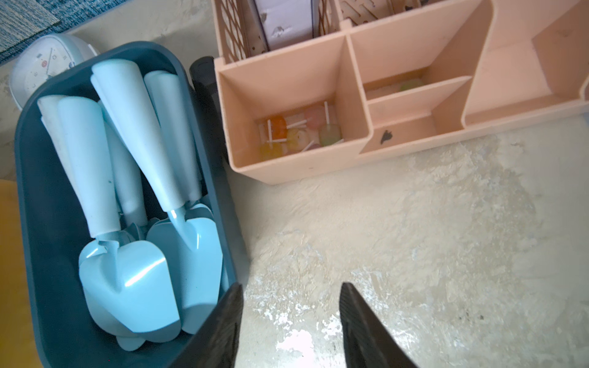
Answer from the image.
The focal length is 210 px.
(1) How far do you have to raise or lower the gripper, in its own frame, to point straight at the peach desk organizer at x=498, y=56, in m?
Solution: up 0.099
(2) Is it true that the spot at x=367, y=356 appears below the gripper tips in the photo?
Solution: Yes
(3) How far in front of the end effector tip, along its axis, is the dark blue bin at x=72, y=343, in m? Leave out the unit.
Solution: 0.032
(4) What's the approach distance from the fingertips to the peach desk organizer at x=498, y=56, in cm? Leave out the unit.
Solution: 13.4
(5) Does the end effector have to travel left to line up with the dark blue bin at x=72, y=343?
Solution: Yes
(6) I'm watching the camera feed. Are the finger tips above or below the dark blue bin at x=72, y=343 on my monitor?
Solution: Above
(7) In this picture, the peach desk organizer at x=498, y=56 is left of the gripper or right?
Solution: right
